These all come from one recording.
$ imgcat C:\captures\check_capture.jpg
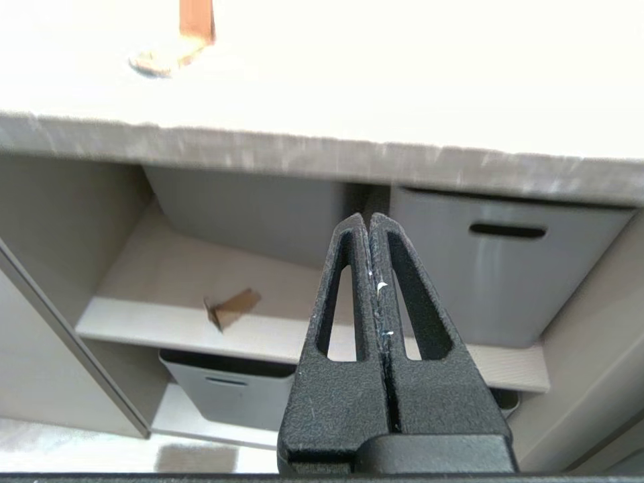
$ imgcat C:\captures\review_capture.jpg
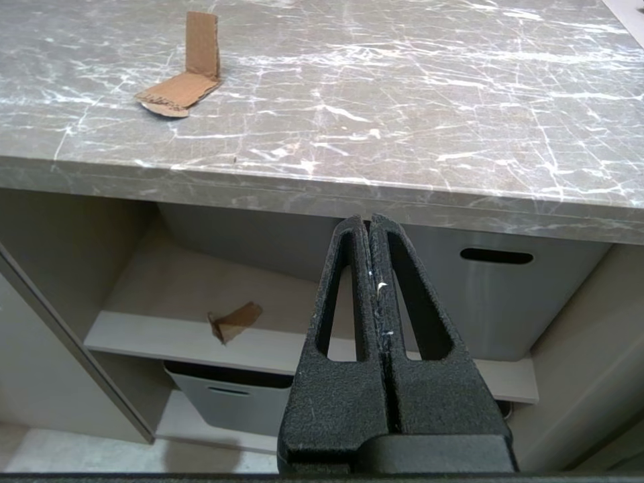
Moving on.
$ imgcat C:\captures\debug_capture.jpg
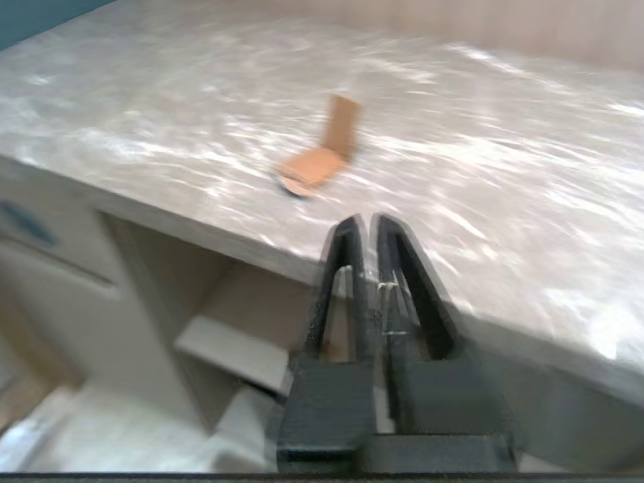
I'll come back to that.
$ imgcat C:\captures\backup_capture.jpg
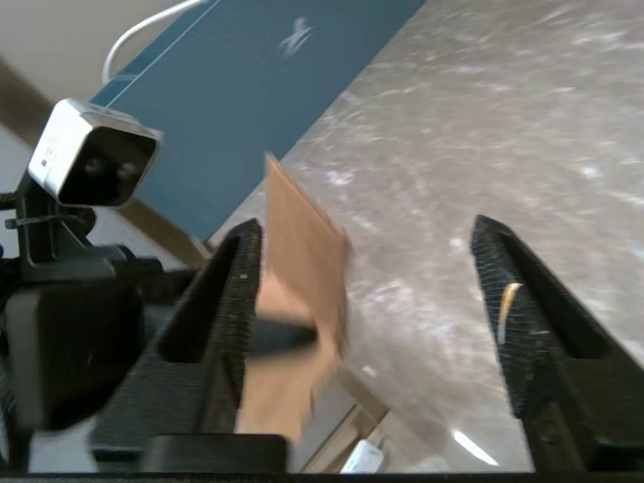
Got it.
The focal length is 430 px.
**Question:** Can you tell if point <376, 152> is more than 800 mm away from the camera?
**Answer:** no

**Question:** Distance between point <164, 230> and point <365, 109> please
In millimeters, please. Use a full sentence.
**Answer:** The distance of point <164, 230> from point <365, 109> is about 367 mm.

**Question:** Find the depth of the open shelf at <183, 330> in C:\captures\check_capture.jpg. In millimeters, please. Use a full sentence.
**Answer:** The range from the camera to the open shelf at <183, 330> in C:\captures\check_capture.jpg is 673 mm.

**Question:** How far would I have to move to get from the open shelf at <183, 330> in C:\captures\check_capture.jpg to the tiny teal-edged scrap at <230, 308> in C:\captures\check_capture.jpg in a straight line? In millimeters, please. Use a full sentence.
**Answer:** Going straight from the open shelf at <183, 330> in C:\captures\check_capture.jpg to the tiny teal-edged scrap at <230, 308> in C:\captures\check_capture.jpg covers 77 mm.

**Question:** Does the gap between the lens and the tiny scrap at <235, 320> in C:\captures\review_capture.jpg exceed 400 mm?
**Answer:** yes

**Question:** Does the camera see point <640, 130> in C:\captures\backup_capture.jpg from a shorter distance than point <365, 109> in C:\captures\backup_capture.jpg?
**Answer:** yes

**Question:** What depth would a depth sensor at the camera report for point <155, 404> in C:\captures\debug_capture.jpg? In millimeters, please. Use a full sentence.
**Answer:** As far as I can tell, point <155, 404> in C:\captures\debug_capture.jpg is 1104 mm from the camera.

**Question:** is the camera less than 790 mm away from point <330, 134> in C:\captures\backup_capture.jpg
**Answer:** yes

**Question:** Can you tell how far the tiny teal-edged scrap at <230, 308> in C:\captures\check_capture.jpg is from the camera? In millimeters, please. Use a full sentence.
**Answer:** The distance between the lens and the tiny teal-edged scrap at <230, 308> in C:\captures\check_capture.jpg is 696 mm.

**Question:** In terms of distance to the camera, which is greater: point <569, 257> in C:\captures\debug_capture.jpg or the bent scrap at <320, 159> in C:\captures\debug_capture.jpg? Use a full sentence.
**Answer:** Of point <569, 257> in C:\captures\debug_capture.jpg and the bent scrap at <320, 159> in C:\captures\debug_capture.jpg, the more remote from the camera is the bent scrap at <320, 159> in C:\captures\debug_capture.jpg.

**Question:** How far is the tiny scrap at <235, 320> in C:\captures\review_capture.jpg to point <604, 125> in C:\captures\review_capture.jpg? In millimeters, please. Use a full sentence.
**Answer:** As the crow flies, the tiny scrap at <235, 320> in C:\captures\review_capture.jpg to point <604, 125> in C:\captures\review_capture.jpg is 579 mm.

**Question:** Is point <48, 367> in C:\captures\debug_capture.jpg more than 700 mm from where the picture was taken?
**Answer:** yes

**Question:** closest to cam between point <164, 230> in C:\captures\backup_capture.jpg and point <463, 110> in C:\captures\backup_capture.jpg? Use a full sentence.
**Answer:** Measured from the camera, the closer of point <164, 230> in C:\captures\backup_capture.jpg and point <463, 110> in C:\captures\backup_capture.jpg is point <463, 110> in C:\captures\backup_capture.jpg.

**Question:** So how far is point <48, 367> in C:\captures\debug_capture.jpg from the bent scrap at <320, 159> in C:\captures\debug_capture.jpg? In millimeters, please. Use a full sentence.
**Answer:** Taking depth into account, point <48, 367> in C:\captures\debug_capture.jpg and the bent scrap at <320, 159> in C:\captures\debug_capture.jpg are 1042 mm apart.

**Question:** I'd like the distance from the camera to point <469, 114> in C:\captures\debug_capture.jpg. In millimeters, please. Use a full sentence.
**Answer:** Point <469, 114> in C:\captures\debug_capture.jpg has a depth from the camera of 509 mm.

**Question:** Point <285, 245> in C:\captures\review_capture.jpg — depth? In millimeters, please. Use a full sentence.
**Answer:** The scene depth at point <285, 245> in C:\captures\review_capture.jpg is 712 mm.

